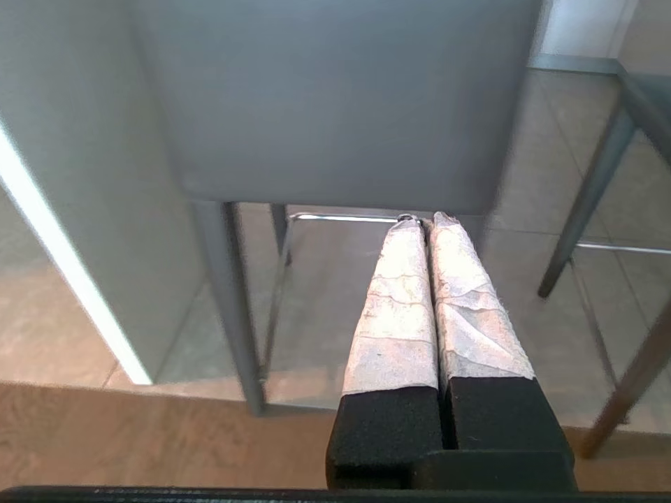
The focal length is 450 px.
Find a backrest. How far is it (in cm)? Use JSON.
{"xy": [337, 100], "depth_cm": 42.1}
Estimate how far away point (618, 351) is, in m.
1.026
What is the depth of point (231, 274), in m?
0.602
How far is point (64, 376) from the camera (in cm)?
90.9
